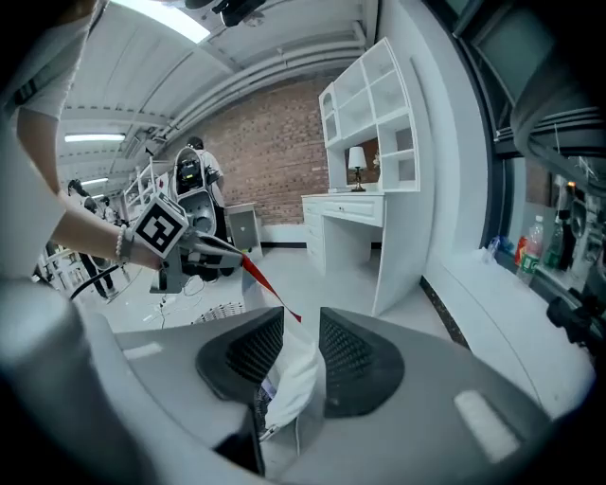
Q1. How far away does the spot at pixel column 234, row 252 sit from the point where this was shot? In cm, please.
A1. The spot at pixel column 234, row 252 is at a depth of 26.0 centimeters.

Q2. The spot at pixel column 256, row 240 and the spot at pixel column 223, row 249: which one is nearer to the camera?
A2. Of the spot at pixel column 256, row 240 and the spot at pixel column 223, row 249, the shallower in depth is the spot at pixel column 223, row 249.

Q3. how far away is the spot at pixel column 293, row 304 from the camera in this shot
In cm, please.
A3. In this image, the depth of the spot at pixel column 293, row 304 is roughly 103.0 centimeters.

Q4. What distance is the spot at pixel column 190, row 317 from the camera at? In cm, please.
A4. The estimated depth of the spot at pixel column 190, row 317 from the camera is 90.3 centimeters.

Q5. What's the camera's distance to the spot at pixel column 276, row 173? In cm, please.
A5. In this image, the depth of the spot at pixel column 276, row 173 is roughly 195.3 centimeters.

Q6. distance from camera to the spot at pixel column 282, row 248? In cm, please.
A6. The depth at the spot at pixel column 282, row 248 is 219.5 centimeters.

